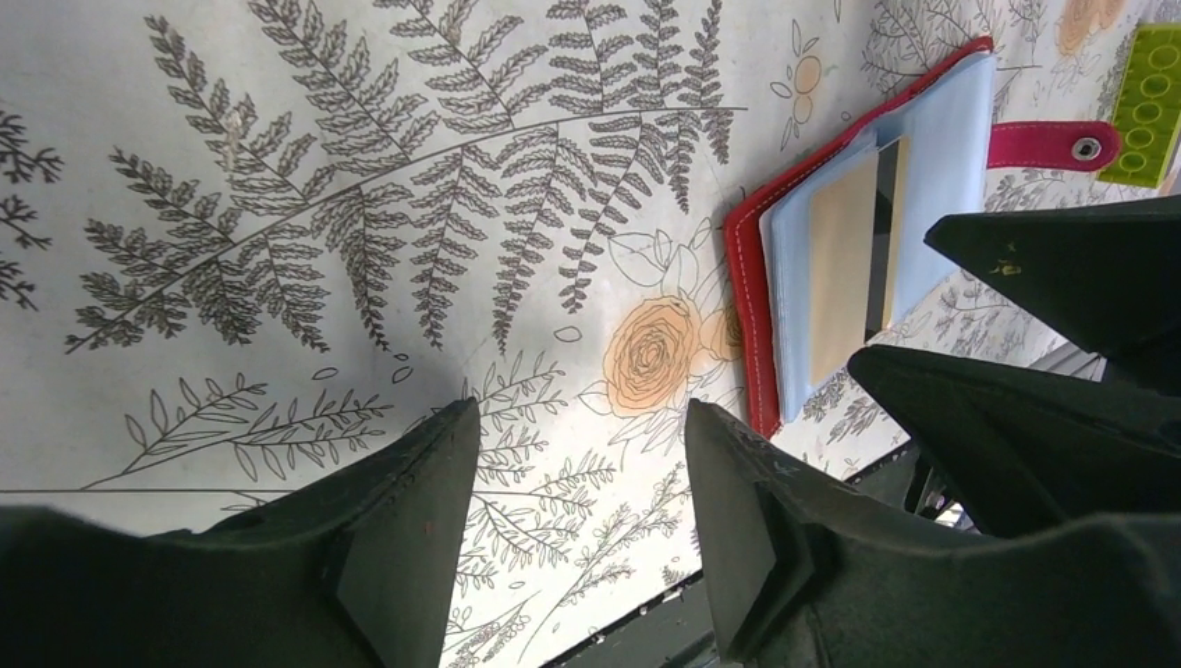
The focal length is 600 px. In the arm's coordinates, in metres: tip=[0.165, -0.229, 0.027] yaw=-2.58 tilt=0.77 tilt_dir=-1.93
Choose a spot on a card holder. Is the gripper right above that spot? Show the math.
Card holder: at (830, 279)
Spot straight below the gripper: (540, 384)
Offset right in the picture ≈ 0.117 m
Offset up in the picture ≈ 0.009 m
Picture right, in the arm's axes = (cos(yaw), sin(yaw)) = (cos(-2.58), sin(-2.58)) = (-0.846, -0.533)
Picture up, in the arm's axes = (-sin(yaw), cos(yaw)) = (0.533, -0.846)
Move = offset right * picture right + offset up * picture up = 0.117 * (-0.846, -0.533) + 0.009 * (0.533, -0.846) = (-0.094, -0.070) m
Target = tip + move = (0.165, -0.229) + (-0.094, -0.070) = (0.071, -0.299) m
Length of the move = sqrt((-0.094)^2 + (-0.070)^2) = 0.117 m
Lined up (within 0.02 m)? 0.117 >= 0.02, so no
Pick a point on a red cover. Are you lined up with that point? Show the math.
Red cover: at (1027, 145)
Spot straight below the gripper: (540, 384)
Offset right in the picture ≈ 0.238 m
Offset up in the picture ≈ 0.048 m
Picture right, in the arm's axes = (cos(yaw), sin(yaw)) = (cos(-2.58), sin(-2.58)) = (-0.846, -0.533)
Picture up, in the arm's axes = (-sin(yaw), cos(yaw)) = (0.533, -0.846)
Move = offset right * picture right + offset up * picture up = 0.238 * (-0.846, -0.533) + 0.048 * (0.533, -0.846) = (-0.176, -0.167) m
Target = tip + move = (0.165, -0.229) + (-0.176, -0.167) = (-0.011, -0.396) m
Length of the move = sqrt((-0.176)^2 + (-0.167)^2) = 0.243 m
Lined up (within 0.02 m)? 0.243 >= 0.02, so no
